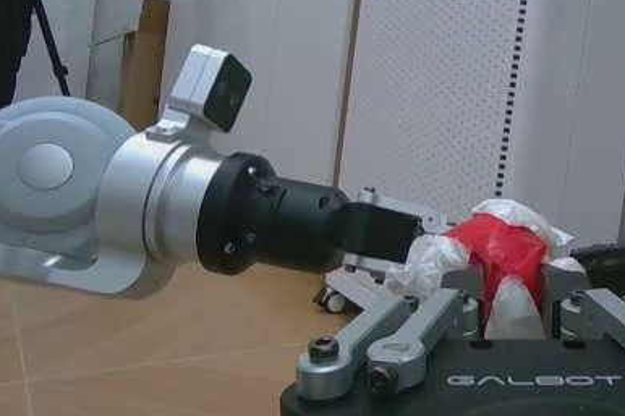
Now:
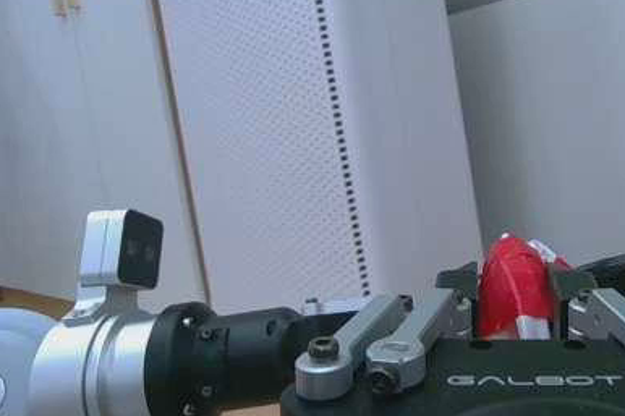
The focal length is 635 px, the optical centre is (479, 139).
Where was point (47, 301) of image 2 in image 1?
hidden
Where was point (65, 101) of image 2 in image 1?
[258, 20]
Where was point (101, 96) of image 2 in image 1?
[289, 23]
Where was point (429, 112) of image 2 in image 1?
[600, 126]
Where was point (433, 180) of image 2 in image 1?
[582, 197]
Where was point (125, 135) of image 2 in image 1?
[300, 65]
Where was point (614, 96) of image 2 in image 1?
out of view
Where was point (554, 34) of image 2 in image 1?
out of view
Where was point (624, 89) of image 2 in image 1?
out of view
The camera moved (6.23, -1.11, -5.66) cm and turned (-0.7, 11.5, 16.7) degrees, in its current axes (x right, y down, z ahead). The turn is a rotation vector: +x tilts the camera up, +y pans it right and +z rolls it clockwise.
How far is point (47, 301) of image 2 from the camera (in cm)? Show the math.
Same point in image 1: hidden, so can't triangulate
Estimated depth ≈ 200.9 cm
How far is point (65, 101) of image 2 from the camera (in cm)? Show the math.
Same point in image 1: (258, 20)
Lens distortion: small
Without the rotation = (258, 20) rotated by (0.7, -11.5, -16.7) degrees = (73, 95)
Parallax in x = 73 - 65 = 8 px, too small to triangulate
Estimated depth ≈ 167.9 cm
